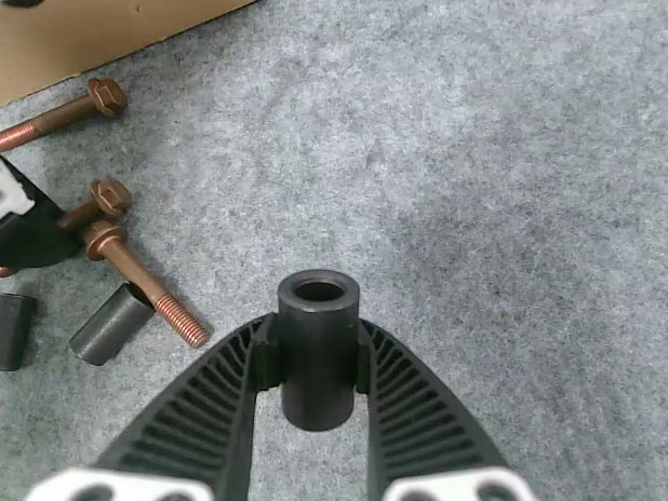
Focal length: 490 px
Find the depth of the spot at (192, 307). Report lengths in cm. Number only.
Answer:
22.6
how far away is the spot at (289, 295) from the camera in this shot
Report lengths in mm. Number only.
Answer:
116
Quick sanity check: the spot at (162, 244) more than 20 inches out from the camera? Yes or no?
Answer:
No.
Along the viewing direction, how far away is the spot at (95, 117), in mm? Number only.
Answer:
261
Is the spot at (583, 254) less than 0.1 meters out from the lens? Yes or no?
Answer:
No.
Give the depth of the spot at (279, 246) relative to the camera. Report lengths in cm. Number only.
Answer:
22.6
